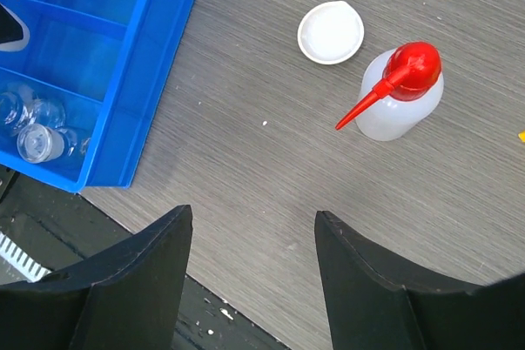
Hey, is the hand aimed at the red-capped squeeze bottle to within about 40 mm? No.
the small white round dish at <331, 31> less than 500 mm from the end effector fingertips Yes.
I need the approach-axis distance from the fingertips to the red-capped squeeze bottle. 101 mm.
